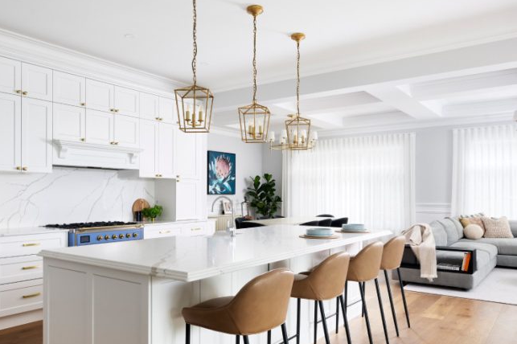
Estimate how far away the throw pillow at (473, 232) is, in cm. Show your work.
Edges: (463, 231), (484, 231)
Actual size ≈ 33.9 cm
Apparent size = 484 − 463 = 21 px
Focal length ≈ 430 px
Depth = focal length × actual size / apparent size = 430 × 33.9 / 21 = 694.1 cm
